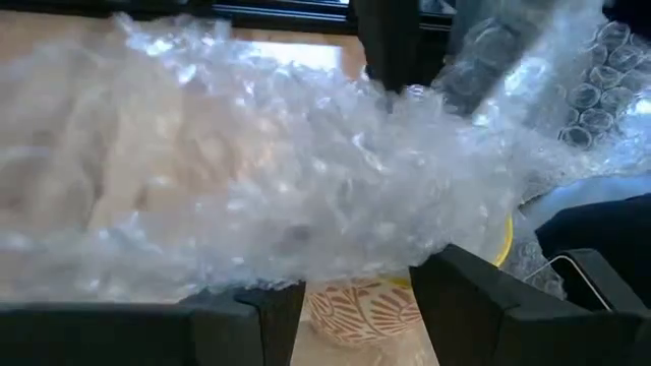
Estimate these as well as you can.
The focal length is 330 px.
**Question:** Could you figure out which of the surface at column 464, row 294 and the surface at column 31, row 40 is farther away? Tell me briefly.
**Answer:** The surface at column 31, row 40.

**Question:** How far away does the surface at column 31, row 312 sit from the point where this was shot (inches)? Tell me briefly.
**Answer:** About 1.4 inches.

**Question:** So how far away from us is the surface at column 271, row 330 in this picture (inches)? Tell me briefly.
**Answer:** Close to 2.5 inches.

